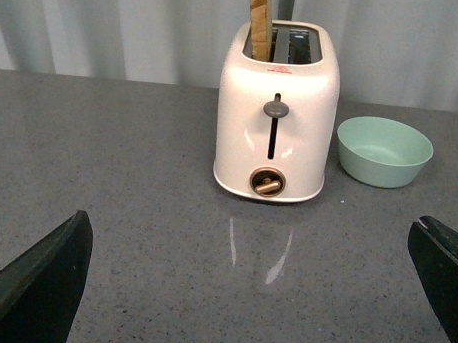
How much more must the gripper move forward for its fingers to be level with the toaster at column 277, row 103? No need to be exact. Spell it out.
ten inches
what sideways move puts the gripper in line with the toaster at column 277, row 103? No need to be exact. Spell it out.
right two inches
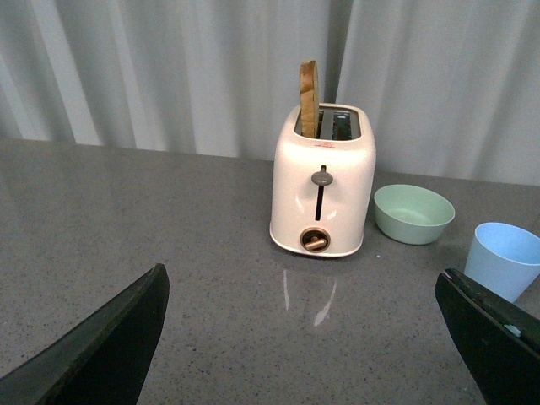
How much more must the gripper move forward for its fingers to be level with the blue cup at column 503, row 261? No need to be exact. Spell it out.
eight inches
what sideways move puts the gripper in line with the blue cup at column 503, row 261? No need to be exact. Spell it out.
right ten inches
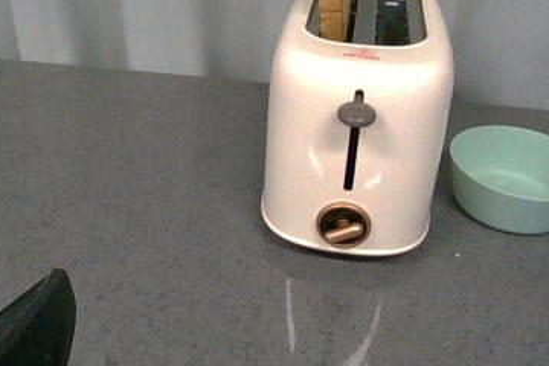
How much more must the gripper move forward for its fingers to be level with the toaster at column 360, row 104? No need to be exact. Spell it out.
eleven inches
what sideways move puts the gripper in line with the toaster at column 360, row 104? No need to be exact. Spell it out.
right two inches
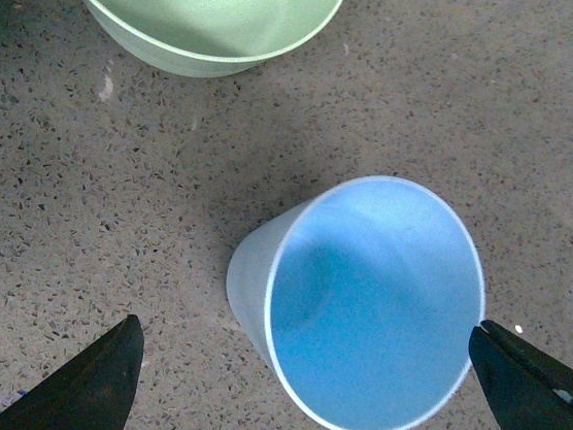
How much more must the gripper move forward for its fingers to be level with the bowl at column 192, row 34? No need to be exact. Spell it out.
five inches
